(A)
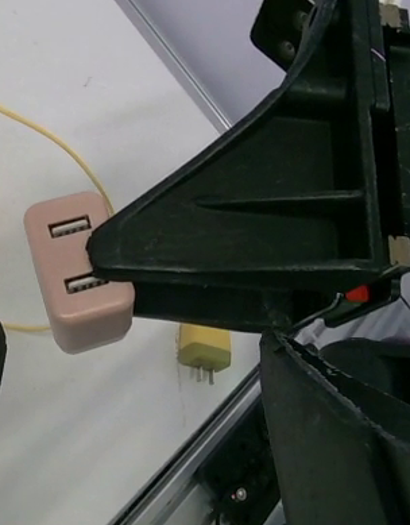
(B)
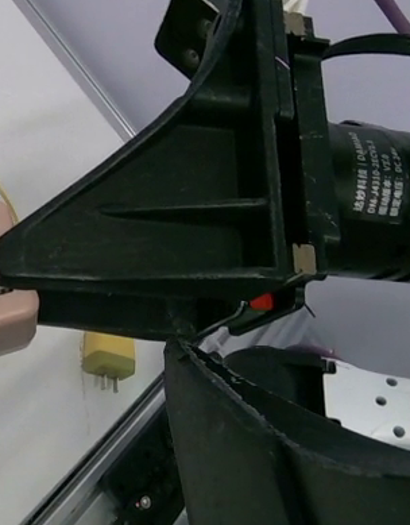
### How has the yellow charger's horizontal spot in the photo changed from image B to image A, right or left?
Right

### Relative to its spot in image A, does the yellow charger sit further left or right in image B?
Left

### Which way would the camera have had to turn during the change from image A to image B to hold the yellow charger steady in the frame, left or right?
Left

